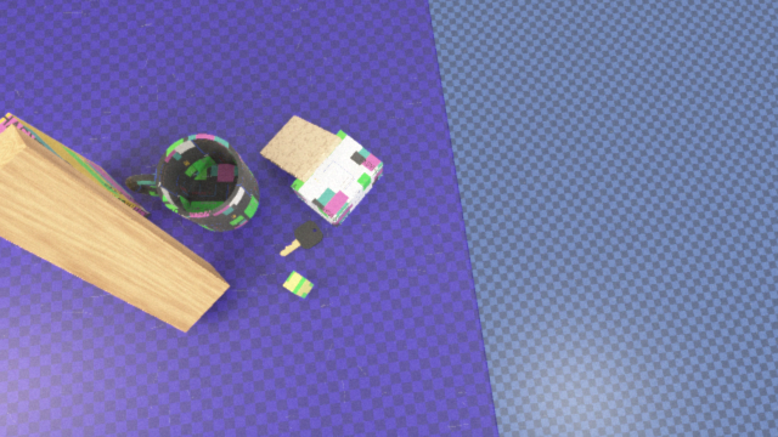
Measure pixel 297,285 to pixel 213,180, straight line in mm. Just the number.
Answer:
162
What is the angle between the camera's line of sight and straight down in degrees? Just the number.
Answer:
12
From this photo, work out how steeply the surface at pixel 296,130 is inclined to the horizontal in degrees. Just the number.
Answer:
35
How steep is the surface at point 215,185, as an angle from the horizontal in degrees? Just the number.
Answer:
0
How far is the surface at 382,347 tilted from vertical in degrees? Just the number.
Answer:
90
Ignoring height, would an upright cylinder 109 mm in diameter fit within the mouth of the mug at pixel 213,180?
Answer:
No.
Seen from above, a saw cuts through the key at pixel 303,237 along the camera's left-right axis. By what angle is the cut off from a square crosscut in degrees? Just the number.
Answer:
49
